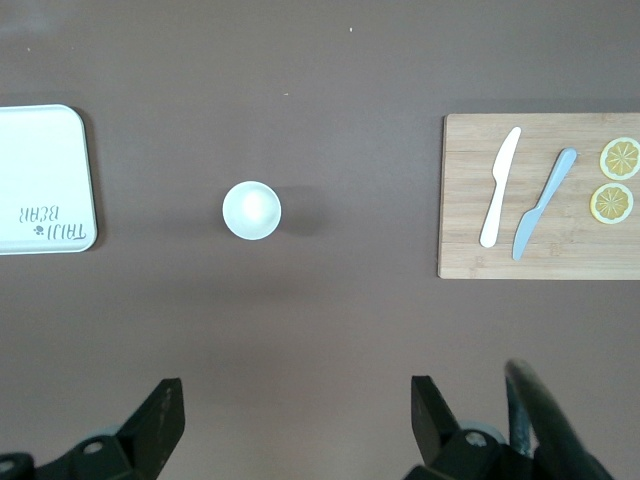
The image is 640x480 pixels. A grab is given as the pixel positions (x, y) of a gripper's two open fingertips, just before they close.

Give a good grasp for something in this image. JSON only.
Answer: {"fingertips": [[247, 178], [267, 239]]}

